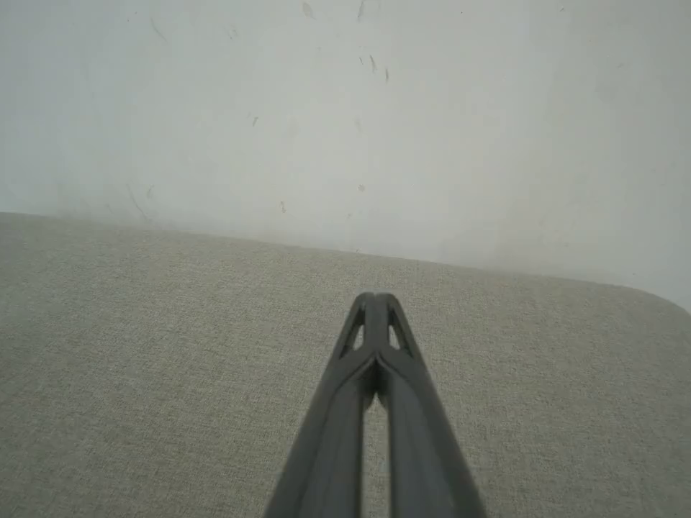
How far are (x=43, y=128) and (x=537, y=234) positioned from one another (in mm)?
770

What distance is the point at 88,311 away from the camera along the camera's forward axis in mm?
329

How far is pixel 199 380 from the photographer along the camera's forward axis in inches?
10.61

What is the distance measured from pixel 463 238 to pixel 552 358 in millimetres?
256

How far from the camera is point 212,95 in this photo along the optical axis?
1.594ft

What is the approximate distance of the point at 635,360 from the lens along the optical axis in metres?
0.297

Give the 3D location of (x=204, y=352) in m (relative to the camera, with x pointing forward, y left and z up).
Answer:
(0.291, 0.111, -0.074)

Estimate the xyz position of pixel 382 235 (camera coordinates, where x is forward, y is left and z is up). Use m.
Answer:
(0.554, -0.058, 0.036)

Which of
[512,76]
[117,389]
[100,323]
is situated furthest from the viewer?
[512,76]

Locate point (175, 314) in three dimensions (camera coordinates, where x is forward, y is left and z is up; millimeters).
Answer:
(330, 151, -49)

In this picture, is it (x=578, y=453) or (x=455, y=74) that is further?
(x=455, y=74)

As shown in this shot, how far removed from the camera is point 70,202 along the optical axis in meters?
0.659

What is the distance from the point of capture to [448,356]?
293mm

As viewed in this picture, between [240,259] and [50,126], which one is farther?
[50,126]

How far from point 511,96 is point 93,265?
50.3cm

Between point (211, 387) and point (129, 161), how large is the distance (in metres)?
0.466

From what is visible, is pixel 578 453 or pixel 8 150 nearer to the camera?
pixel 578 453

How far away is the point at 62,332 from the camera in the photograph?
30.7 centimetres

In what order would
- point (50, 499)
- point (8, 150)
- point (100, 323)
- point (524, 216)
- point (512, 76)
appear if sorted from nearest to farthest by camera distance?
1. point (50, 499)
2. point (100, 323)
3. point (512, 76)
4. point (524, 216)
5. point (8, 150)

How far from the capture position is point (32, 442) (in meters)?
0.230

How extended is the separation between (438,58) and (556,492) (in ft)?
1.388

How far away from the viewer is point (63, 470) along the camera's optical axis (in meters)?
0.218

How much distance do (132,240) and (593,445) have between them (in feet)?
1.644
